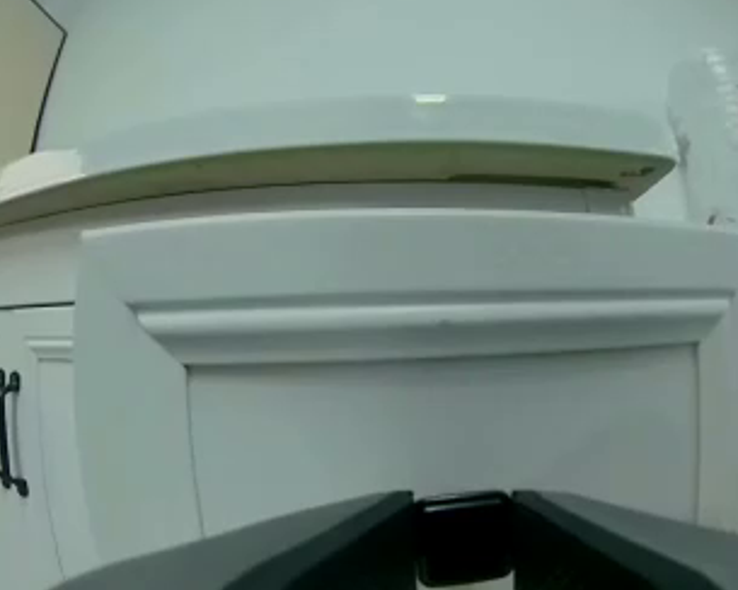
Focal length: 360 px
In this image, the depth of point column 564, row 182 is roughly 275 mm.
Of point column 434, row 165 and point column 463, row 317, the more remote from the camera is point column 434, row 165.
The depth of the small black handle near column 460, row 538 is 92 mm.
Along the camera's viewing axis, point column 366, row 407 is 118 mm out.
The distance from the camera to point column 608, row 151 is 231 mm.
